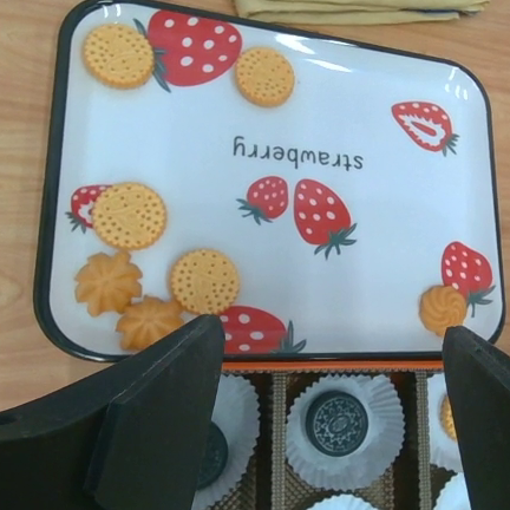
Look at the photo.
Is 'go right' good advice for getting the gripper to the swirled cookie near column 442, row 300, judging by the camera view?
yes
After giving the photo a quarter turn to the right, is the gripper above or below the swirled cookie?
above
